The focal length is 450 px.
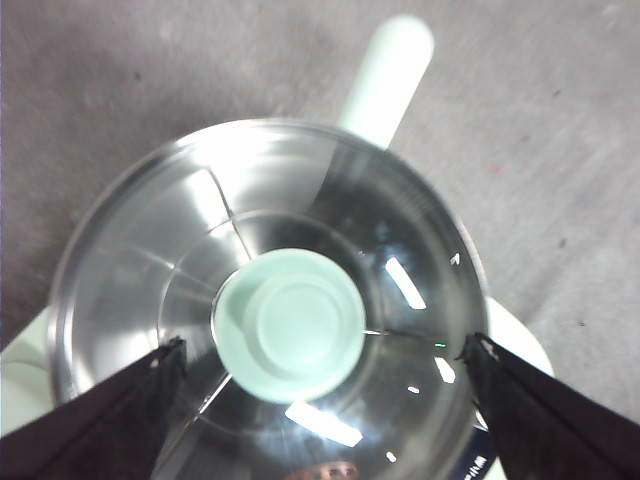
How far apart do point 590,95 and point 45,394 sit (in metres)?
0.432

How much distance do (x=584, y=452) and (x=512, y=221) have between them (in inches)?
11.72

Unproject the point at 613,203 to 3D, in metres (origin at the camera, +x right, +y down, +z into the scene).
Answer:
(0.230, -0.030, 0.367)

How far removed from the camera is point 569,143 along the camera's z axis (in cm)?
36.9

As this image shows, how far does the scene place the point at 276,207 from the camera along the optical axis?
0.205 m

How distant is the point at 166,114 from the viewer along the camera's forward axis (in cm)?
31.7

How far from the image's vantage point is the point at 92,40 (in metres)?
0.316

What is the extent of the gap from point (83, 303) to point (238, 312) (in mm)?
62

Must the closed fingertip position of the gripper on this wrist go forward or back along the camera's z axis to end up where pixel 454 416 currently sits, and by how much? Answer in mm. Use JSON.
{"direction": "forward", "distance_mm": 53}

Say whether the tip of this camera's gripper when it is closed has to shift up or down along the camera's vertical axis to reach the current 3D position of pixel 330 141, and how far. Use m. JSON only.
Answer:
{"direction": "up", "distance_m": 0.069}

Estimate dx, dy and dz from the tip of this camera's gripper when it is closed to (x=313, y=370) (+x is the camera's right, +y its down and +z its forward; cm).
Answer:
(-0.5, 0.7, 0.4)

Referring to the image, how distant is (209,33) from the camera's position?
33.2cm

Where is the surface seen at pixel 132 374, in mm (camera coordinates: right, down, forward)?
(-42, 29, 99)

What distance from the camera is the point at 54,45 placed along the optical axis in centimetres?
31.1

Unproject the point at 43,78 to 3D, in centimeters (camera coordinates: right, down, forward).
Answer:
(-19.1, -10.9, 30.6)

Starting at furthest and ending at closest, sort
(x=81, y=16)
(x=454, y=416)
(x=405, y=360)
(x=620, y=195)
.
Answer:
(x=620, y=195) > (x=81, y=16) > (x=405, y=360) > (x=454, y=416)

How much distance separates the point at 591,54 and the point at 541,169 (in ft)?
0.390

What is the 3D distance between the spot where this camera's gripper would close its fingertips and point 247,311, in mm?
27

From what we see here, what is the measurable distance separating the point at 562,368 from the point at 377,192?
24.1 cm

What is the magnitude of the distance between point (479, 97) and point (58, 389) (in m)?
0.339

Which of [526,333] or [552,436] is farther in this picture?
[526,333]

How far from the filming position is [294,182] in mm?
196

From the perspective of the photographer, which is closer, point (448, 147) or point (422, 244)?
point (422, 244)

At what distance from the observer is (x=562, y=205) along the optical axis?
0.359m

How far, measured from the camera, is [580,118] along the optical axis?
1.229ft

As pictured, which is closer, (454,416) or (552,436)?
(552,436)

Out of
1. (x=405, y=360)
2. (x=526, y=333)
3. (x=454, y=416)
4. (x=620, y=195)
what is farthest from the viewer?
(x=620, y=195)
